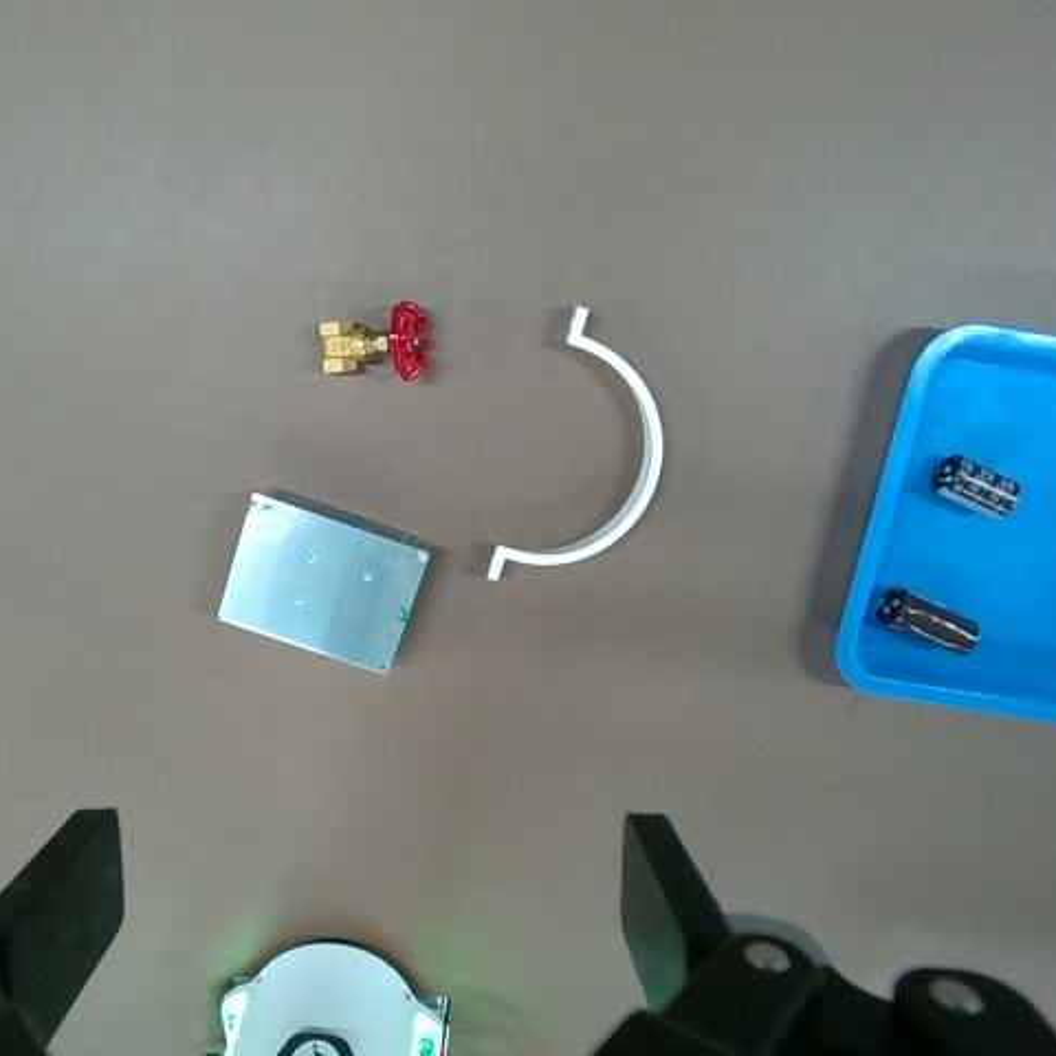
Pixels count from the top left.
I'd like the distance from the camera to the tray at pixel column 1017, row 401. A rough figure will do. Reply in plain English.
The distance from the camera to the tray at pixel column 1017, row 401 comes out to 59 cm.

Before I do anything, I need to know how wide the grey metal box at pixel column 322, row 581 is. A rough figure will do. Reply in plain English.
For the grey metal box at pixel column 322, row 581, the width is 13 cm.

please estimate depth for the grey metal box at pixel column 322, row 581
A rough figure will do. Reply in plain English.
In this image, the depth of the grey metal box at pixel column 322, row 581 is roughly 60 cm.

